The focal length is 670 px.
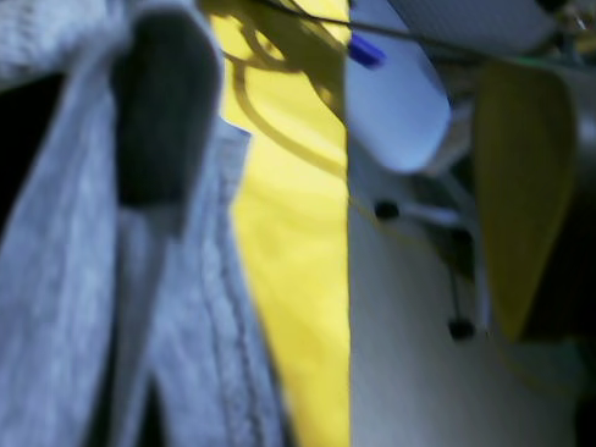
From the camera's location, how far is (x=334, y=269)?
30.5cm

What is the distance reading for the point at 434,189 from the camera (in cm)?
220.3

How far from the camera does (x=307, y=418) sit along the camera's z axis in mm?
254

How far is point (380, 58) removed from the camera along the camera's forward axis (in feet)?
1.979

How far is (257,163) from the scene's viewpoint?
0.989ft

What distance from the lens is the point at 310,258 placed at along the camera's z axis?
29.7cm
